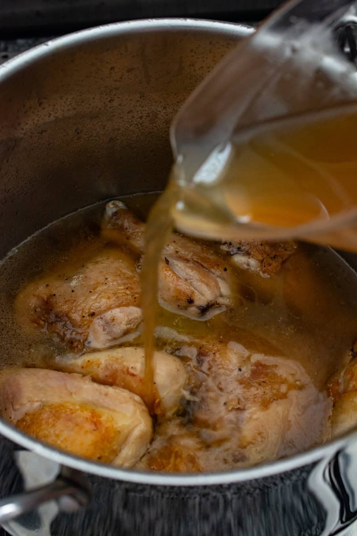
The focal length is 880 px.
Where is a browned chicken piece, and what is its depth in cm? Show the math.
Position in the image: (252, 406)
Endpoints: (188, 380), (328, 434)
Apparent size = sqrt((328 - 188)^2 + (434 - 380)^2) = 150 px
Real size: about 10.5 cm
Distance from the camera = focal length * real size / apparent size = 880 * 10.5 / 150 = 61.6 cm
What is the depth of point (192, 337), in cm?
66.6
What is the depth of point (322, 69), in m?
0.576
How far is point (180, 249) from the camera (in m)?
0.691
